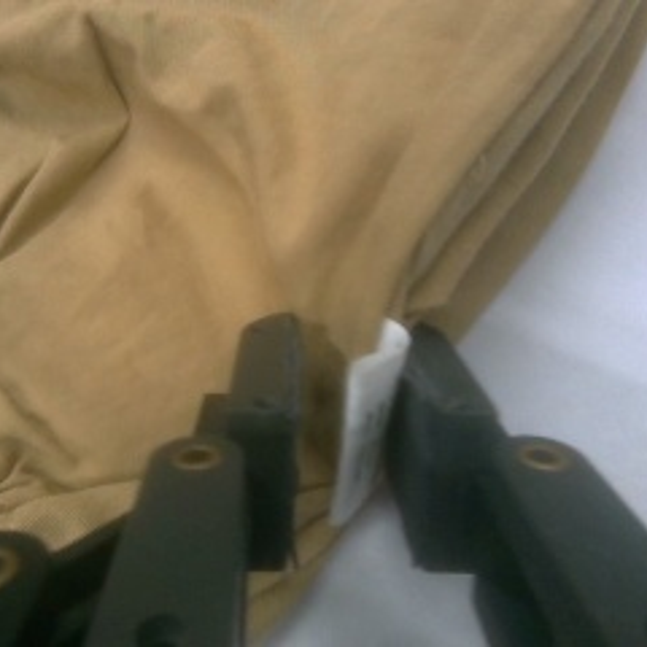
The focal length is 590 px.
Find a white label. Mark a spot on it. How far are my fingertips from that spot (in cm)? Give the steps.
Where the fingertips would meet: at (331, 357), depth ≈ 11.2 cm
White label: at (367, 405), depth ≈ 8.1 cm
Forward = object depth - fingertip depth = 8.1 - 11.2 = -3.1 cm
Right of the fingertips ≈ 0.3 cm
Down from the fingertips ≈ 0.5 cm
Distance = √(forward² + right² + down²) = √((-3.1)² + 0.3² + 0.5²) = 3.2 cm
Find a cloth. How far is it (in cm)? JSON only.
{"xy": [160, 203], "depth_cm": 12.7}
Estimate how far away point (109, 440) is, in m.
0.107
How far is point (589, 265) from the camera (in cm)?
11.3
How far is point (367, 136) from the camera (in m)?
0.092
